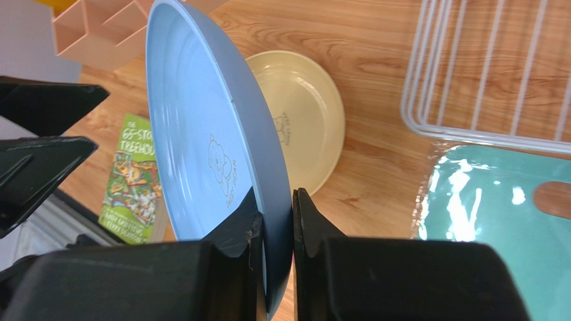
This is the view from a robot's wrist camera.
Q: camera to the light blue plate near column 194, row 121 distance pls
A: Approximately 21.1 centimetres.
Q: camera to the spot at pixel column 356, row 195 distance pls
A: Approximately 33.3 centimetres.
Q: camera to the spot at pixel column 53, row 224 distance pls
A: Approximately 58.4 centimetres.
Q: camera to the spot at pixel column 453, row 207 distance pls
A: Approximately 29.0 centimetres.
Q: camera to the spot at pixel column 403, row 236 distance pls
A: Approximately 30.9 centimetres.
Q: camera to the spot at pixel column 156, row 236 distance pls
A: Approximately 44.6 centimetres.
